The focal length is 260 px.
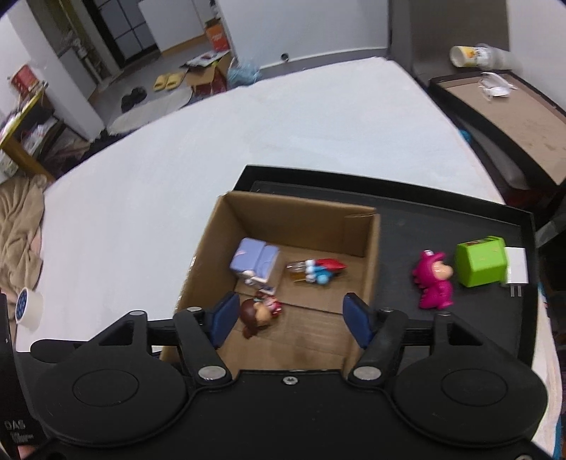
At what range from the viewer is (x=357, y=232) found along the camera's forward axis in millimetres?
249

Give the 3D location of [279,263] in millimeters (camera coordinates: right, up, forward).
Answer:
(-11, -29, 284)

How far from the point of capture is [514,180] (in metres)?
0.330

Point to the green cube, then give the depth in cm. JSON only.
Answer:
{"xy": [481, 260], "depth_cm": 22.6}

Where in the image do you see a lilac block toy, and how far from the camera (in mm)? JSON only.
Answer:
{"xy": [255, 261], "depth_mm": 270}

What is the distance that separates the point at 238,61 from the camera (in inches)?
48.34

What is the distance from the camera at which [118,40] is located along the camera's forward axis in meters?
1.931

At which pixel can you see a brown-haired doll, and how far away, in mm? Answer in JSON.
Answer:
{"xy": [260, 313], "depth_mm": 258}

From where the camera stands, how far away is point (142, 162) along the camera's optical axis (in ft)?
1.595

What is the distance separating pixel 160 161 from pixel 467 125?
2.038 ft

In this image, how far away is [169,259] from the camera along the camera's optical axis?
357mm

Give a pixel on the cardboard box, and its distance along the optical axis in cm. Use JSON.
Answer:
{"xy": [304, 226], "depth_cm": 27.1}

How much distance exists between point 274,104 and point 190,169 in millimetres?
208

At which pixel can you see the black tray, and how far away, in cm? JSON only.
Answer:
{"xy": [459, 219], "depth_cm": 29.6}

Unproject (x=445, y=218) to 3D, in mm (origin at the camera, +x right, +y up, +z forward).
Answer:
(203, 24, 302)

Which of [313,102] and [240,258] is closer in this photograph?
[240,258]

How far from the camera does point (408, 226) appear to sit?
0.309 meters

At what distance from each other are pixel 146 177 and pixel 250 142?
0.721 ft

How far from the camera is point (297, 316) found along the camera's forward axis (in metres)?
0.279

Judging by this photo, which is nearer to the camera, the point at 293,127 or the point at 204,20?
the point at 293,127

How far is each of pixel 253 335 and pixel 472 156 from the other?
16.33 inches

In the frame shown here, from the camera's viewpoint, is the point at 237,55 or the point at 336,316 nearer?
the point at 336,316

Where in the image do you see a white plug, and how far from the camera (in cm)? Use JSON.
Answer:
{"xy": [516, 270], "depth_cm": 23.1}
